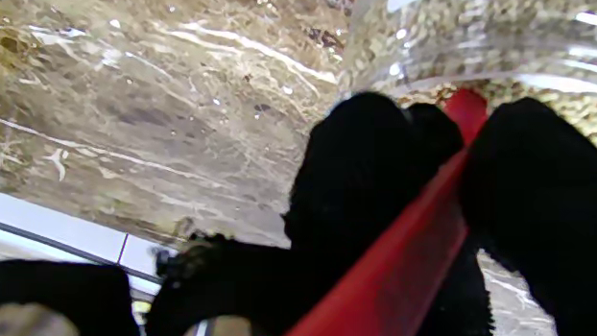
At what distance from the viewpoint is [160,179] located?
0.415 m

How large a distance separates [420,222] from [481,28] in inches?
1.74

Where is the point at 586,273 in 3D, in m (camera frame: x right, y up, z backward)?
(0.036, -0.013, -0.063)

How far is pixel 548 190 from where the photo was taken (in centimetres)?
7.8

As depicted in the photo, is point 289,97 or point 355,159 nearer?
point 355,159

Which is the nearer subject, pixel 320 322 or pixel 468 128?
pixel 320 322

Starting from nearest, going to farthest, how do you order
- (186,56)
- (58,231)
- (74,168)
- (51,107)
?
(186,56), (51,107), (74,168), (58,231)

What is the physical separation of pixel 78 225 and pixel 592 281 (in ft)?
2.074

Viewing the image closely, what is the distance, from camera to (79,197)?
0.496m

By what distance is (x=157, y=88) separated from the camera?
297 mm

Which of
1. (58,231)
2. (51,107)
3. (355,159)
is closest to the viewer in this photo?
(355,159)

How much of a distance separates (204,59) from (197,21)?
26 mm

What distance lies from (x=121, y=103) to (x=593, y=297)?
0.300 metres

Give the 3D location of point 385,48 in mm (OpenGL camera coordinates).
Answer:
(19, 26, -117)

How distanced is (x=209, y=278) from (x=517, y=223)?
0.154ft

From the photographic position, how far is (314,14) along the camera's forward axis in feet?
0.722

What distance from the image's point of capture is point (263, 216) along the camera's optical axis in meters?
0.444

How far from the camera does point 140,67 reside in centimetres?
28.3

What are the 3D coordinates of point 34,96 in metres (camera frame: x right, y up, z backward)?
(-0.162, 0.043, -0.338)

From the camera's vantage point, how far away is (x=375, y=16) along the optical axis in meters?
0.125

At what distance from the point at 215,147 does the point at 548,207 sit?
0.947ft

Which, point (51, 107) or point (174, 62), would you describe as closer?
point (174, 62)

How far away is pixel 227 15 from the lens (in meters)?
0.233
